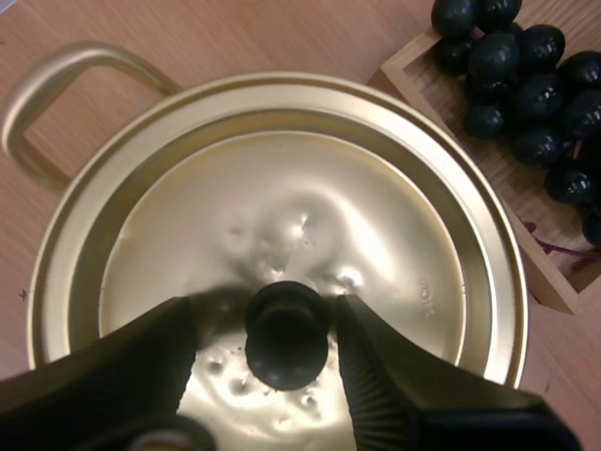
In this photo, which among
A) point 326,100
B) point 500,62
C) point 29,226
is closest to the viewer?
point 326,100

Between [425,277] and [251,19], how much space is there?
0.532 feet

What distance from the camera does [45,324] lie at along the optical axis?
121mm

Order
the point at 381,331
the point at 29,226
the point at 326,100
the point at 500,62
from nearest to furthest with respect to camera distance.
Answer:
the point at 381,331 → the point at 326,100 → the point at 500,62 → the point at 29,226

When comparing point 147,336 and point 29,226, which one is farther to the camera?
point 29,226

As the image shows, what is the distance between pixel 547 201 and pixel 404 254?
0.400ft

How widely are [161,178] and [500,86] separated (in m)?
0.154

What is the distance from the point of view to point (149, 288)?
0.127 meters

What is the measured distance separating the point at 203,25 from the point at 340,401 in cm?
19.3

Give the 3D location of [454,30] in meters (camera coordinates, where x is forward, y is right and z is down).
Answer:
(0.166, 0.068, -0.089)

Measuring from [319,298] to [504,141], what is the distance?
0.144 m

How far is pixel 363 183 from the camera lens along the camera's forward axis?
0.130 m

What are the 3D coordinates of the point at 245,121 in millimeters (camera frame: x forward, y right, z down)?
(126, -21, -35)

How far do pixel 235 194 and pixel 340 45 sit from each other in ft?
0.398

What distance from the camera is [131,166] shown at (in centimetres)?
12.3

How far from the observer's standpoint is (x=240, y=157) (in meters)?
0.128

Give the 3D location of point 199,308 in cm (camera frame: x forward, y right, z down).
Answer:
(12.5, -3.7, 2.9)

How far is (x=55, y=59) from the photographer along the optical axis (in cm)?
10.0

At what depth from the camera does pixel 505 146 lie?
0.645ft

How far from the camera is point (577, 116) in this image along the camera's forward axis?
15.6cm

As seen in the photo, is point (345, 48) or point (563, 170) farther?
point (345, 48)

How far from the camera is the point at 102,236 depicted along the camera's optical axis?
0.410 feet

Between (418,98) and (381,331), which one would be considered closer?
(381,331)
